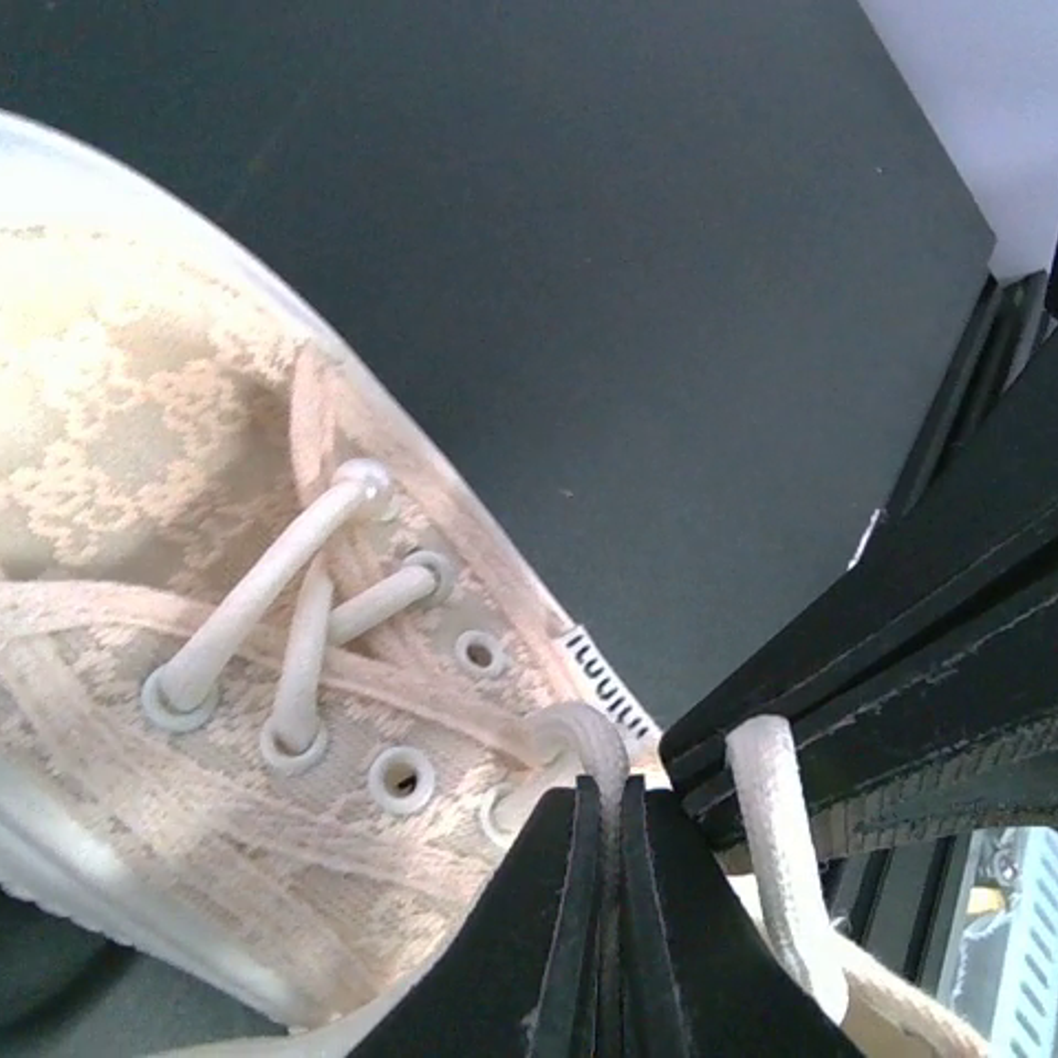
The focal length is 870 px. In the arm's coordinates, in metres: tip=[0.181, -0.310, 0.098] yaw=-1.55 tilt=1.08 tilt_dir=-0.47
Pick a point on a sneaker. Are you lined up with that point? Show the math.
Sneaker: at (230, 655)
Going straight down, the gripper lands at: (607, 834)
Error right in the picture: about -0.032 m
Error up in the picture: about 0.023 m
Picture right, in the arm's axes = (cos(yaw), sin(yaw)) = (cos(-1.55), sin(-1.55)) = (0.021, -1.000)
Picture up, in the arm's axes = (-sin(yaw), cos(yaw)) = (1.000, 0.021)
Move = error right * picture right + error up * picture up = -0.032 * (0.021, -1.000) + 0.023 * (1.000, 0.021) = (0.022, 0.032) m
Target = tip + move = (0.181, -0.310) + (0.022, 0.032) = (0.203, -0.278) m
Length of the move = sqrt(0.022^2 + 0.032^2) = 0.039 m
Lined up (within 0.02 m)? 0.039 >= 0.02, so no
